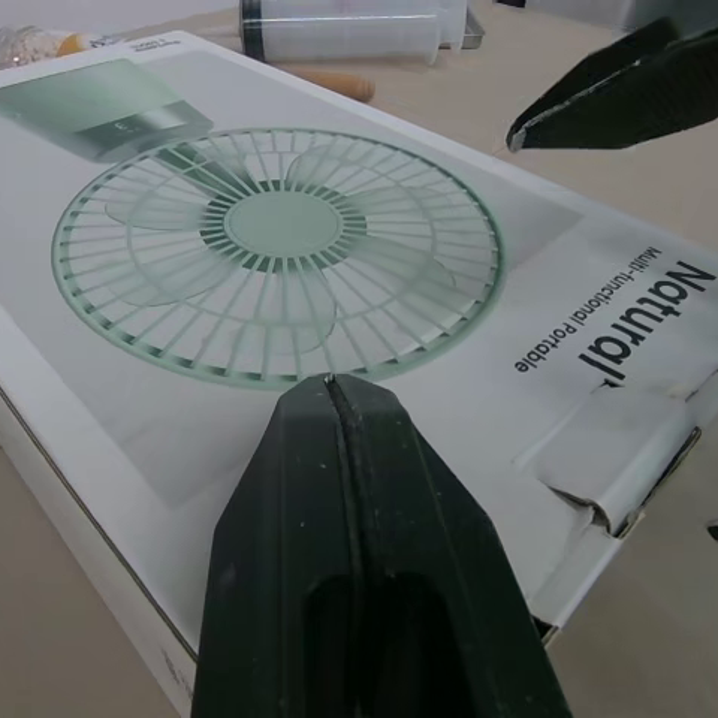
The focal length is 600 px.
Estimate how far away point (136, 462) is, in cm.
9.9
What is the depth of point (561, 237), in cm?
15.1
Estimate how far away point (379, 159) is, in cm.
17.3
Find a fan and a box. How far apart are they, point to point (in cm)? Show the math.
Fan: at (246, 258), depth ≈ 13.7 cm
Box: at (139, 235), depth ≈ 14.4 cm
Difference across the image ≈ 2.7 cm
Depth difference = 14.4 - 13.7 = 0.7 cm
Total distance = sqrt(difference across the image^2 + depth difference^2) = sqrt(2.7^2 + 0.7^2) = 2.8 cm
